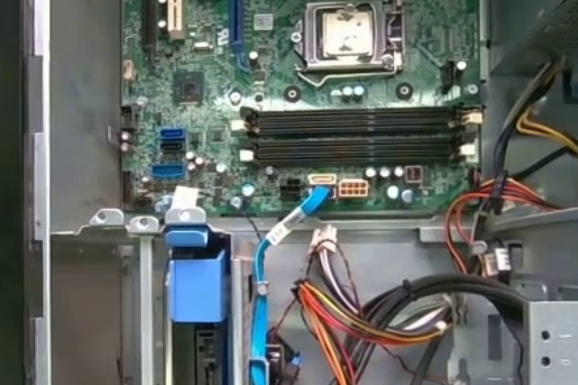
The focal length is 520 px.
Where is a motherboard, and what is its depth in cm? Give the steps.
Position in the image: (294, 65)
Endpoints: (123, 75), (479, 75)
Size in pixels = 479 - 123 = 356 px
Actual size ~ 24.5 cm
Distance from the camera = focal length * actual size / size in pixels = 520 * 24.5 / 356 = 35.8 cm
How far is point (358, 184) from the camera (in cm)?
34.4
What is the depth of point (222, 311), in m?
0.220
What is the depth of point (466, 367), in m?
0.304
